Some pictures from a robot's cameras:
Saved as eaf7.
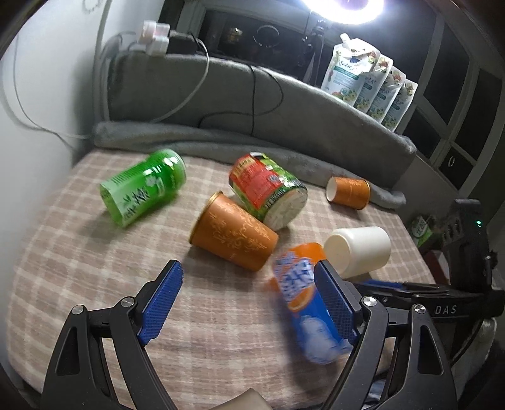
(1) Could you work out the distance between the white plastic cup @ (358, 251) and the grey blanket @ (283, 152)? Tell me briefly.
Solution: Roughly 25.8 cm.
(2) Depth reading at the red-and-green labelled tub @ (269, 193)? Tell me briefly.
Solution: Roughly 23.8 cm.
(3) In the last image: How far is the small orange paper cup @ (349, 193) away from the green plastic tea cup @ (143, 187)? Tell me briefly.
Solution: It comes to 36.8 cm.
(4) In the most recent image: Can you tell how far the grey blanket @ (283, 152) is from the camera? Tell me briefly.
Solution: Close to 39.3 cm.
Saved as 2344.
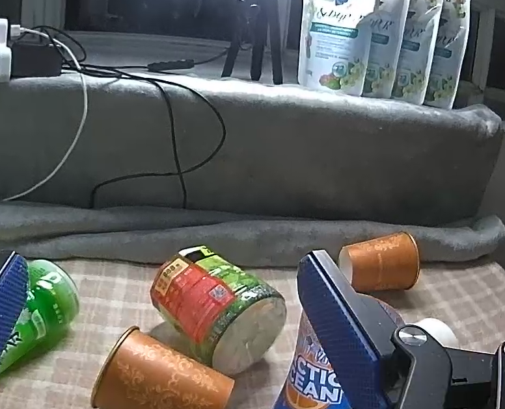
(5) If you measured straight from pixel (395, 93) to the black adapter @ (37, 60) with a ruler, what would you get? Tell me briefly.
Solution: About 54.3 cm.
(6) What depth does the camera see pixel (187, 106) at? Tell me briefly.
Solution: Its depth is about 42.8 cm.
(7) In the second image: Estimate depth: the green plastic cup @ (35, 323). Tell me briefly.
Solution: Roughly 27.3 cm.
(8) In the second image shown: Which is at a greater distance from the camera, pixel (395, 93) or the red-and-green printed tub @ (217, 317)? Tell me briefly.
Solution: Looks like pixel (395, 93).
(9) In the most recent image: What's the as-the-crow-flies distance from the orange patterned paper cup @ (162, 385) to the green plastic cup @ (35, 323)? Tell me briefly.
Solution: Looks like 11.7 cm.
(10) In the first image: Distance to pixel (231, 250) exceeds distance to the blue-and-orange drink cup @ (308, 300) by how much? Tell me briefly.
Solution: Around 4.0 cm, I think.
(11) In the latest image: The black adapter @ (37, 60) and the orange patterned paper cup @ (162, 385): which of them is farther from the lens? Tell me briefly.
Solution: Probably the black adapter.
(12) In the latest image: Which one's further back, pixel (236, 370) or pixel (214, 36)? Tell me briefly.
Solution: Pixel (214, 36) is farther.
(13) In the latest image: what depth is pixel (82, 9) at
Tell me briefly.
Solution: Maybe 102.3 cm.
